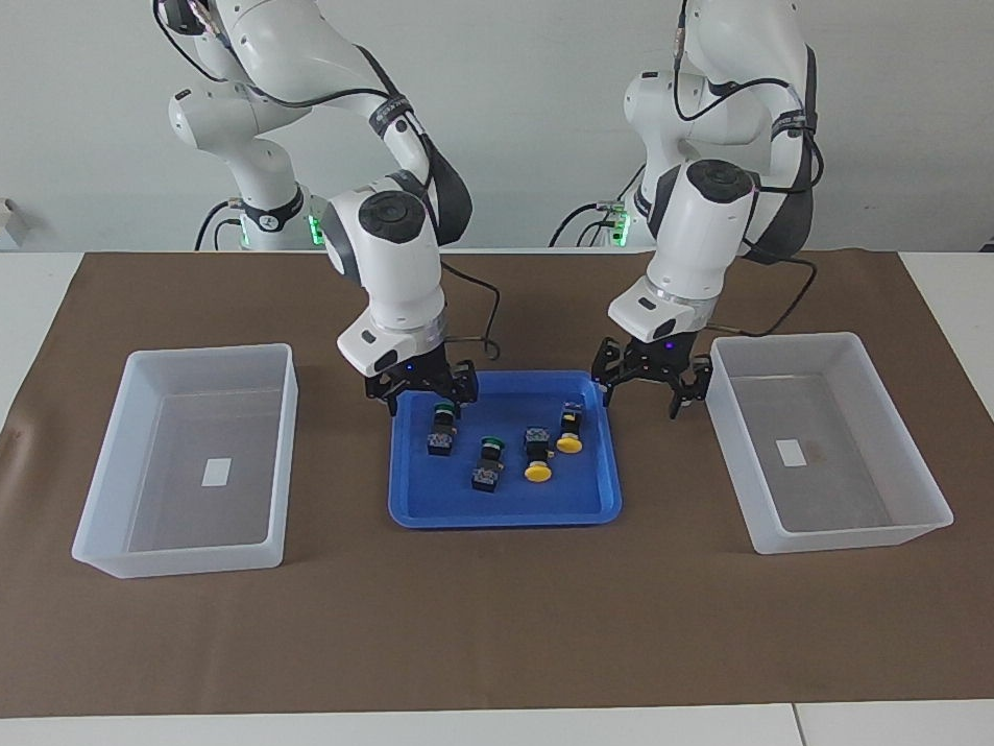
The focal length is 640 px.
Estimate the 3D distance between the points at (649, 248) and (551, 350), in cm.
42.9
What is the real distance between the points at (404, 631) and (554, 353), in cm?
51.4
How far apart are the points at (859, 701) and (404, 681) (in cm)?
56.7
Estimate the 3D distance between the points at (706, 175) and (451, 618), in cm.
61.8
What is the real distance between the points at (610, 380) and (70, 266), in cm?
102.7
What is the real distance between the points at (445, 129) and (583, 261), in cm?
73.0
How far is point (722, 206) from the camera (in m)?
0.649
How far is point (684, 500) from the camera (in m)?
0.950
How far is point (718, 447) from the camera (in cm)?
99.7
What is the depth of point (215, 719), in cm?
77.1
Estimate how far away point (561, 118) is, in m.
1.721
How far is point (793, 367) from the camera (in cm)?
107.8
